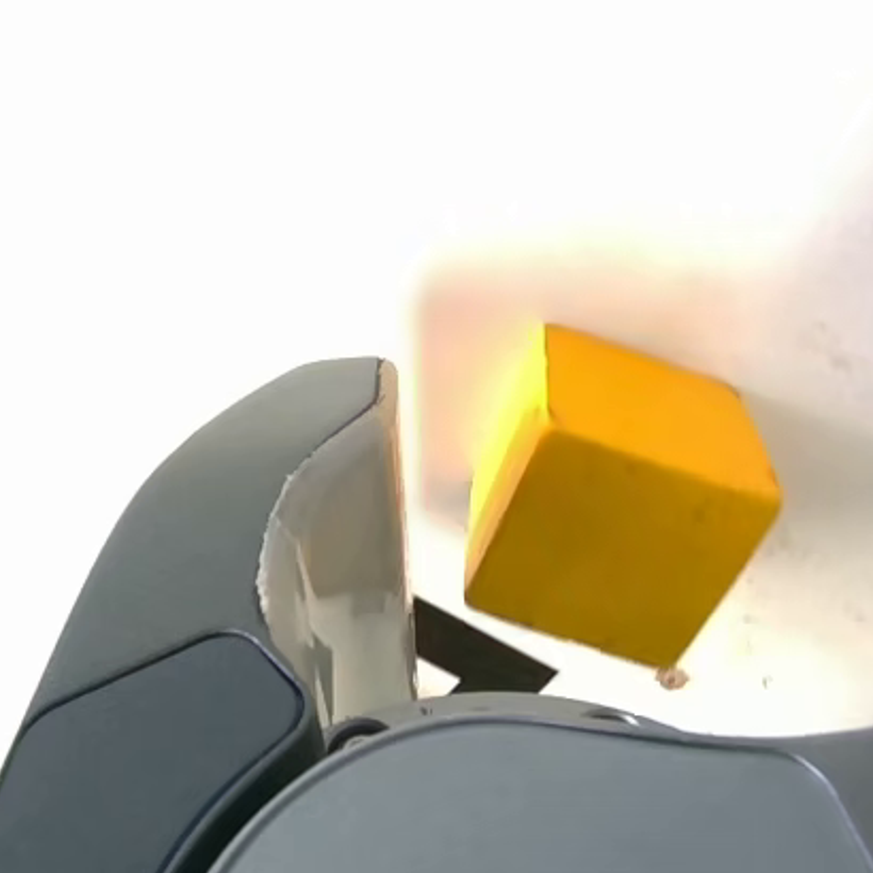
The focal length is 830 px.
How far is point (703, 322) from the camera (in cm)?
15.5
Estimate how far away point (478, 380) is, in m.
0.168
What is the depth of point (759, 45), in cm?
13.0
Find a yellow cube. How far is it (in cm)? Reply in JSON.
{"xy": [624, 490], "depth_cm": 12.7}
